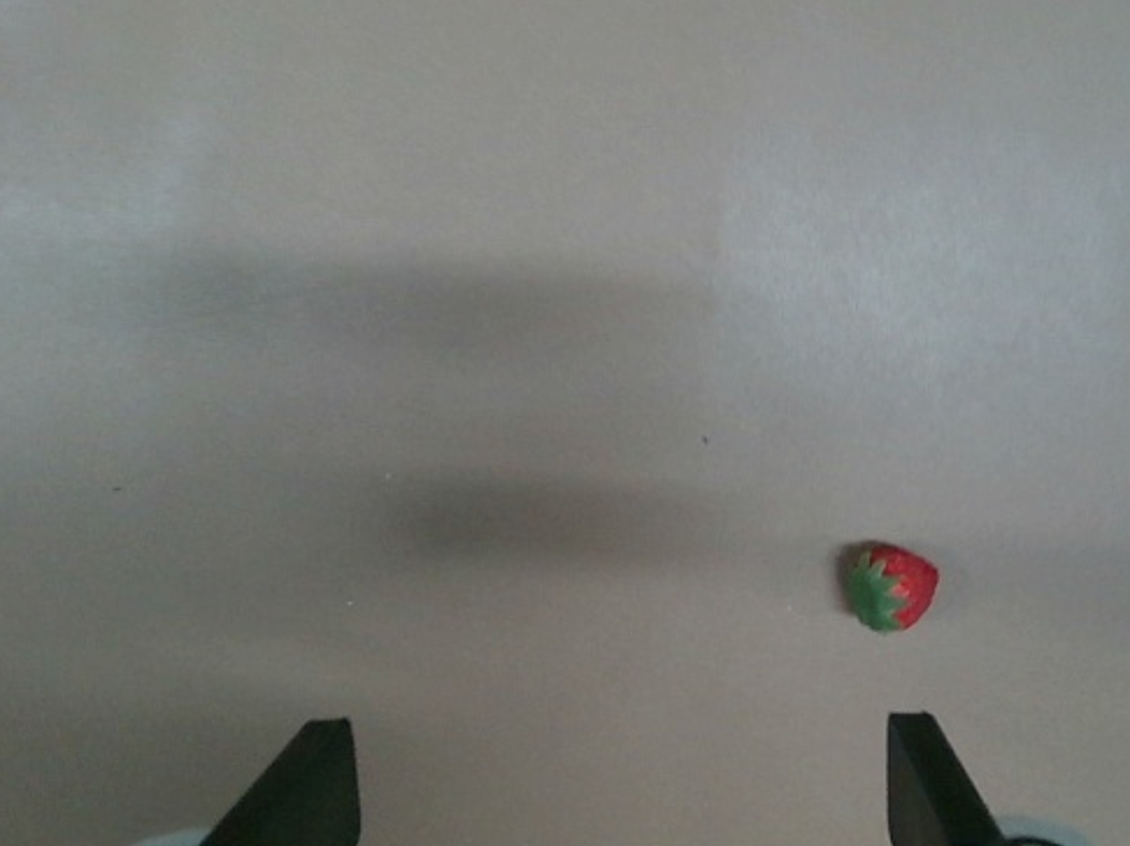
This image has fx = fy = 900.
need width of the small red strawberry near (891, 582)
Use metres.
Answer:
0.031 metres
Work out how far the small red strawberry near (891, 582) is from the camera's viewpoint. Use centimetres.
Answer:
32.8 centimetres
